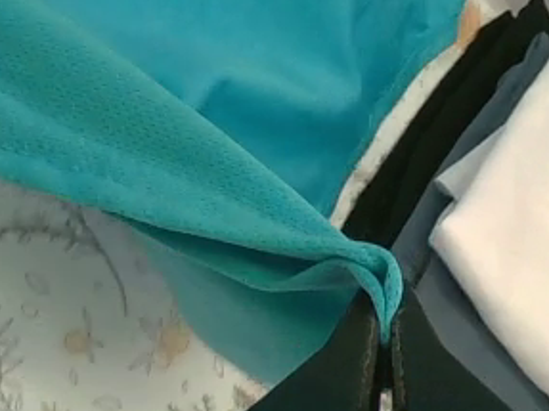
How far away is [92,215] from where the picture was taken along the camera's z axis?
1.128 feet

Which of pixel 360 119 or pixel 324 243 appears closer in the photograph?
pixel 324 243

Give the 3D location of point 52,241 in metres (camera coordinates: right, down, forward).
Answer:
(-0.092, 0.015, 0.334)

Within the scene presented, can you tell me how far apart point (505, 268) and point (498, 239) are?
1.3 centimetres

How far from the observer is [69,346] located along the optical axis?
1.077 ft

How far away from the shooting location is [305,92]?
35.3 cm

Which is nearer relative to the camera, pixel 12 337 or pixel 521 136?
pixel 12 337

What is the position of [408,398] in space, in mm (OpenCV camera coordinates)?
(16, 23, 87)

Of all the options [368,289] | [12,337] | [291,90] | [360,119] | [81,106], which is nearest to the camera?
[368,289]

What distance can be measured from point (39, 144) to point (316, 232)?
62mm

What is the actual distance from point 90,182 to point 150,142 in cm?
1.5

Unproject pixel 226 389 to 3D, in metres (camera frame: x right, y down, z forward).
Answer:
(-0.021, 0.084, 0.352)

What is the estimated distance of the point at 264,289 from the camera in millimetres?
154

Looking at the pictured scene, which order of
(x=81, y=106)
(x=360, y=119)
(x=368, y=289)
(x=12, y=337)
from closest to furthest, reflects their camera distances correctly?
(x=368, y=289)
(x=81, y=106)
(x=12, y=337)
(x=360, y=119)

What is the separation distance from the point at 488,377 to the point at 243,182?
8.88 inches

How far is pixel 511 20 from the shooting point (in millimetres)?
465

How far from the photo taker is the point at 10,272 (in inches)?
12.81

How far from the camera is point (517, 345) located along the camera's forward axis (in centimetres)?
32.4

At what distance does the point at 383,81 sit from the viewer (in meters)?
0.39

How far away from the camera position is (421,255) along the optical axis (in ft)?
1.14

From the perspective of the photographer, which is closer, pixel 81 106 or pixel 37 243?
pixel 81 106

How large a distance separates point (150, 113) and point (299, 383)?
0.09 m
